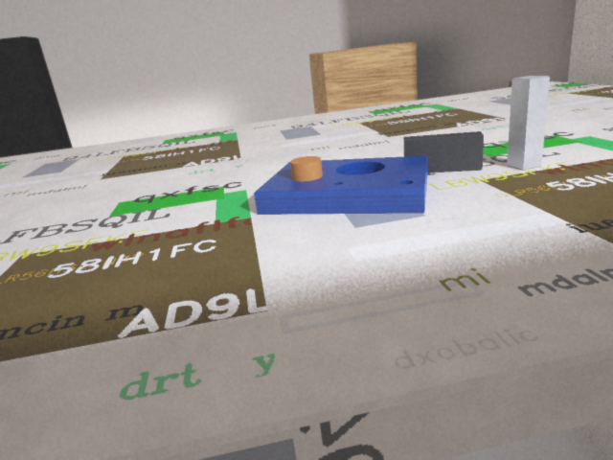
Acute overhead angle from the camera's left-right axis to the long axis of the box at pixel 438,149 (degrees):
11
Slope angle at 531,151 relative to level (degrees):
90
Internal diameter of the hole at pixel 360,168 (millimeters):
35
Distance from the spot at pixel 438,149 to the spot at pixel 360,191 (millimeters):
96
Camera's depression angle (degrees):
22
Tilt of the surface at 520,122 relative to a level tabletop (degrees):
90
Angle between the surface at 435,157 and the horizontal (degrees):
90
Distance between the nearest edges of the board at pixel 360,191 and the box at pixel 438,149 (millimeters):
6
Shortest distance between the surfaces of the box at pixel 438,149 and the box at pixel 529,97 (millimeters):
18
